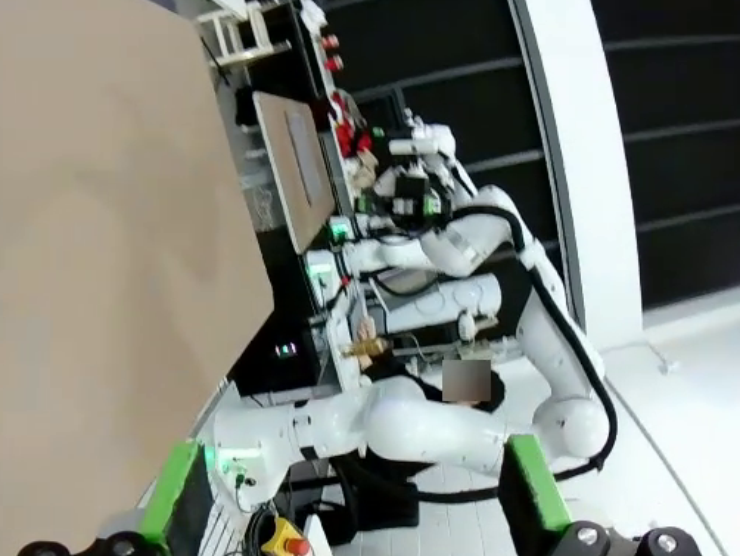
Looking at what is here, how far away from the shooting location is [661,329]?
4.795 meters

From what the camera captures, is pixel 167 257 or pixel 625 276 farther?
pixel 625 276

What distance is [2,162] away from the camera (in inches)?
14.40

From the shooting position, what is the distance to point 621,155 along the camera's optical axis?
439.1 cm

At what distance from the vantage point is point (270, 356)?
2324mm

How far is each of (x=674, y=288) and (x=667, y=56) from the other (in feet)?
7.486

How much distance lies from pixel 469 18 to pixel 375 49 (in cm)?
89.5

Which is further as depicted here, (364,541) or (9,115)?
(364,541)

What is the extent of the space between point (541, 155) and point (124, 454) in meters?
4.801

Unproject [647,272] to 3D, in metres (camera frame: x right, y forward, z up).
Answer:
(2.742, 4.797, 0.082)

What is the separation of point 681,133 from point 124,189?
16.958 feet

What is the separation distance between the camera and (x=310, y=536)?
119.0 centimetres

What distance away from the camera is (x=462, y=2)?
14.088 feet

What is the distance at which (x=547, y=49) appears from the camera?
4156 millimetres

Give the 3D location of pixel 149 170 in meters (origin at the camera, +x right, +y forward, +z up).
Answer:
(-0.285, 0.646, 0.142)

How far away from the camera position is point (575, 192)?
4.508 m

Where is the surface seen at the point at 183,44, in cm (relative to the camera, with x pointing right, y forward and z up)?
(-32.8, 85.2, 41.8)

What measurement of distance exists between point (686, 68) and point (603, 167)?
137.1 cm

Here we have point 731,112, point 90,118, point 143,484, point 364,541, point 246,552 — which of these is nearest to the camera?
point 143,484

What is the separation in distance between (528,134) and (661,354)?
234.8 centimetres

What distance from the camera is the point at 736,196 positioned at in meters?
4.508

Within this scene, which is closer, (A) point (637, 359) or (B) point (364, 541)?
(B) point (364, 541)

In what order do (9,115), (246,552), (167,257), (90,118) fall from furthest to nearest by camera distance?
(246,552)
(167,257)
(90,118)
(9,115)
